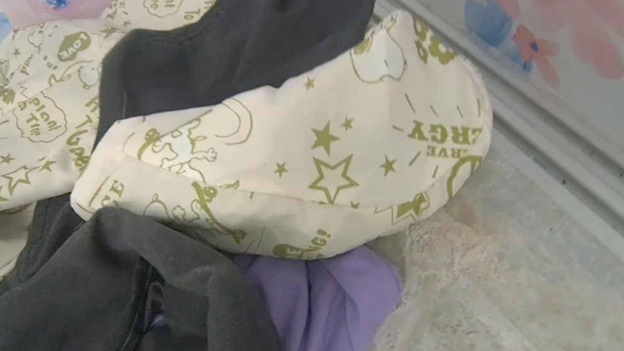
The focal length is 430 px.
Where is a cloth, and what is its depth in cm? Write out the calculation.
Position in the image: (302, 169)
Edge pixels: (256, 89), (322, 257)
Apparent size = sqrt((322 - 256)**2 + (257 - 89)**2) = 180 px
Real size ~ 9.2 cm
Depth = focal length * real size / apparent size = 430 * 9.2 / 180 = 22.0 cm
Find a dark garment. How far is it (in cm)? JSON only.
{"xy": [281, 21], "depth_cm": 32.1}
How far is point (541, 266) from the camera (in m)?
0.253
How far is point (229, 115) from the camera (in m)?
0.229
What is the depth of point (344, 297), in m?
0.261
